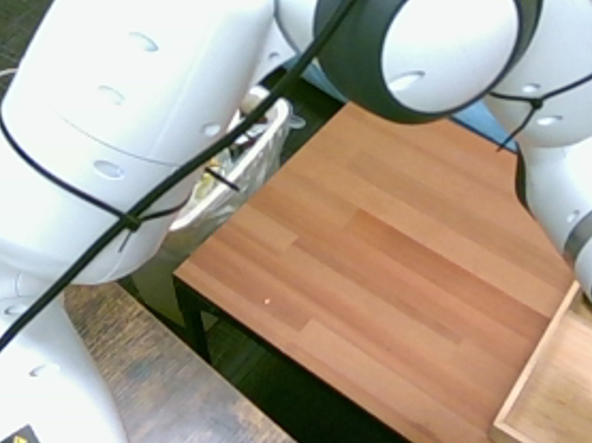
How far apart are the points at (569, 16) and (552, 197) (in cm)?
29.9
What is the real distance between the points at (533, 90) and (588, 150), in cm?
26.4
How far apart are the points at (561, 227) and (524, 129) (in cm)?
20.9
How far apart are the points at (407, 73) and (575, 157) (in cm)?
40.6
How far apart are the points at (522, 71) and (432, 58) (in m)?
0.14
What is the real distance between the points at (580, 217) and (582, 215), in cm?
0.3
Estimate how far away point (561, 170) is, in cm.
73.5
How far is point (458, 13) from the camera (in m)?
0.37
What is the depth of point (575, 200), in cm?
71.3
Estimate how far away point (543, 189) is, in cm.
74.0
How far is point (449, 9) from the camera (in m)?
0.37
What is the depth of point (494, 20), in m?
0.38
